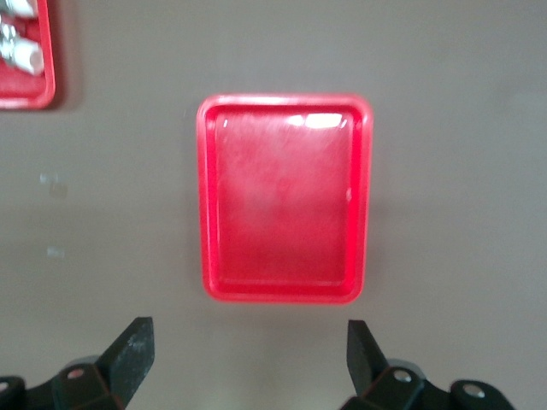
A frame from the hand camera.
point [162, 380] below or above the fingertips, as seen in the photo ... Below.
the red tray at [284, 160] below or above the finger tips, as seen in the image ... Above.
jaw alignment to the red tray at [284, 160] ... Right 1 in and up 4 in.
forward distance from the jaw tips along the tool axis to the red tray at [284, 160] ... 15 in.
